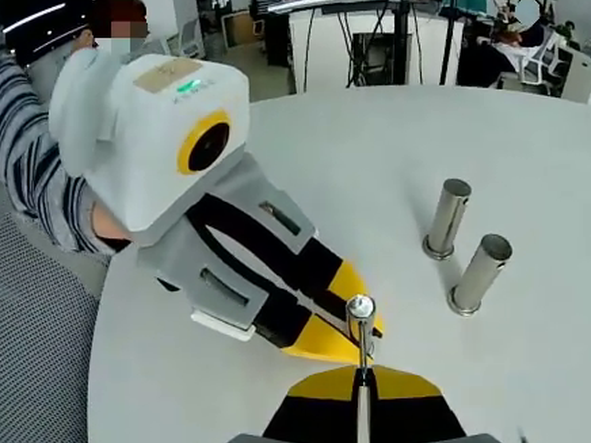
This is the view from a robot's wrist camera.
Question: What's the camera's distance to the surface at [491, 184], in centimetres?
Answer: 25.2 cm

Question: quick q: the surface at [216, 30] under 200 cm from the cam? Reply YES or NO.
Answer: NO

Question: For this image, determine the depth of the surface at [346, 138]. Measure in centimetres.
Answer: 33.9 cm

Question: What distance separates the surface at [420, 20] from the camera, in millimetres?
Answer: 1418 mm

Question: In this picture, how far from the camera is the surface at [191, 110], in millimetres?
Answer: 87 mm

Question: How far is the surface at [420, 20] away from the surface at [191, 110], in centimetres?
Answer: 202.2 cm

